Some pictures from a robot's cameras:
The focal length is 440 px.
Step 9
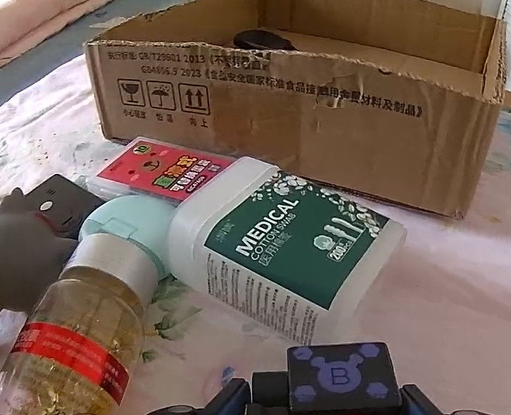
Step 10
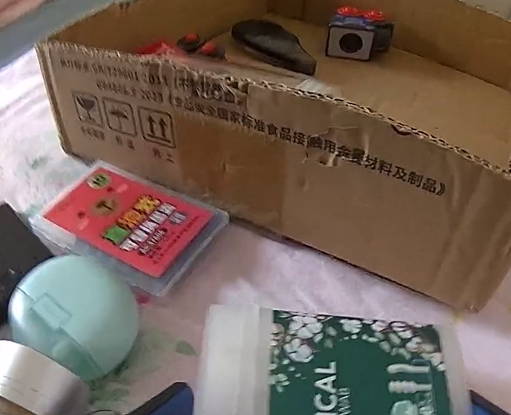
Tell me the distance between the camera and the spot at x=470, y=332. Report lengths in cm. 17.4 cm
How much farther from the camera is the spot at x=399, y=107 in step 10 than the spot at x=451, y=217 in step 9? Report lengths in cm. 4.6 cm
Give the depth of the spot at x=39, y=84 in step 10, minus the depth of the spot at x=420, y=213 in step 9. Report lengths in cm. 9.6 cm
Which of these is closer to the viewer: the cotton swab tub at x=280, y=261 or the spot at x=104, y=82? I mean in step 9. the cotton swab tub at x=280, y=261
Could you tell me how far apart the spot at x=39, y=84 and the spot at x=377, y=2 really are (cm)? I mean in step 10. 28.5 cm
